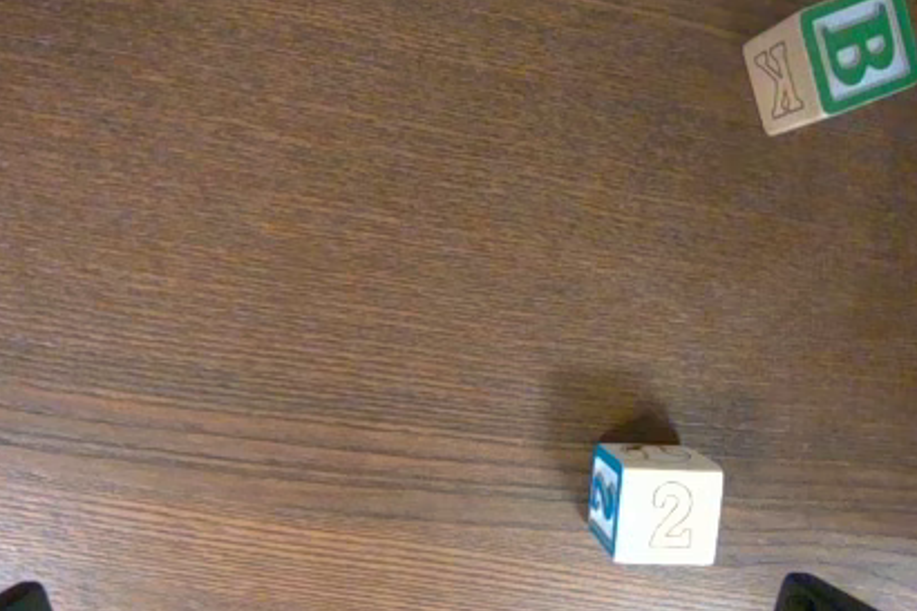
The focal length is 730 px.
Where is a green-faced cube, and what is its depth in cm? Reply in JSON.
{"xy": [833, 59], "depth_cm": 19.8}
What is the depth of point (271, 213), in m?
0.226
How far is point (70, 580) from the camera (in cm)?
23.7
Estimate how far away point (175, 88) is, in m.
0.220
